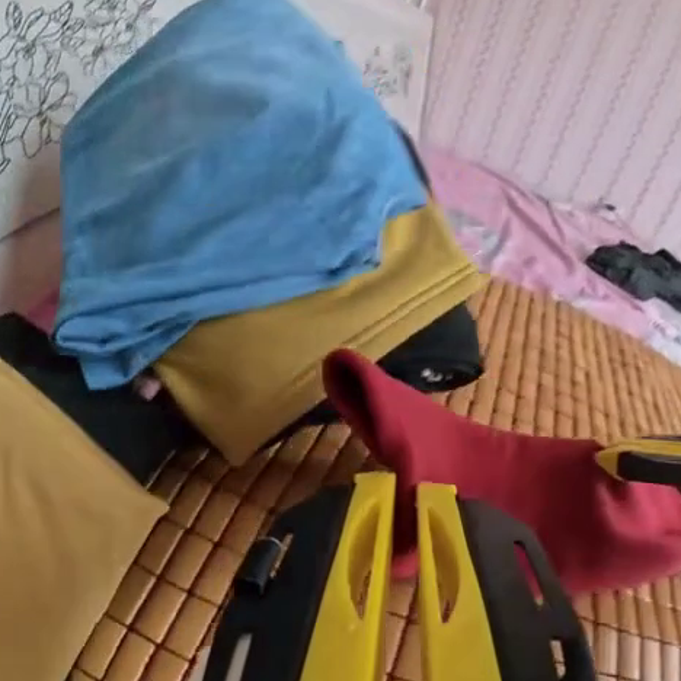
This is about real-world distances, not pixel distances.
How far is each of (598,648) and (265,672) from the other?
338 millimetres

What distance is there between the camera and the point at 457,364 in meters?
0.363

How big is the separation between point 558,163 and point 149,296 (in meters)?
1.812

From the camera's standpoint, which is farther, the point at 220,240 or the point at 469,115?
the point at 469,115

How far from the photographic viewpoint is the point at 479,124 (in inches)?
64.33

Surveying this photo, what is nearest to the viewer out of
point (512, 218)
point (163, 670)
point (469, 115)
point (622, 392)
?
point (163, 670)

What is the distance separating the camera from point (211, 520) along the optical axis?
296 millimetres

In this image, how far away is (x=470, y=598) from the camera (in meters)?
0.067

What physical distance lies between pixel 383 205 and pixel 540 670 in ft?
0.980

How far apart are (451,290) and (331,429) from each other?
0.171 metres

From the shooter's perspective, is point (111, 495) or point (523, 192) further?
point (523, 192)

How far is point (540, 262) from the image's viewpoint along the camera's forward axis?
90.2 cm

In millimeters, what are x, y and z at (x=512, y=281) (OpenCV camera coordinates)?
(332, -130, 780)

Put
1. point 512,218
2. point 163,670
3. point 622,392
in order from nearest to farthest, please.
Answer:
point 163,670, point 622,392, point 512,218

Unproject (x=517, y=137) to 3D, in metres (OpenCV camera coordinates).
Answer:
(0.687, -0.906, 1.592)

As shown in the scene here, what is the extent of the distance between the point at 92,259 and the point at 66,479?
17.9 cm

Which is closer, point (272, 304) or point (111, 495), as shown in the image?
point (111, 495)

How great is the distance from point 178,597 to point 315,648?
24.6 cm

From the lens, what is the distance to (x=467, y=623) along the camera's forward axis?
0.061m

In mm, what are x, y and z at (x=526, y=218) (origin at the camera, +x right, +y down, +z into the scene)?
(538, -398, 1178)

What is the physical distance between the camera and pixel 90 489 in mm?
202

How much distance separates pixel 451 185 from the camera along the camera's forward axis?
4.350 feet

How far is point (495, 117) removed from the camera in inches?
62.70
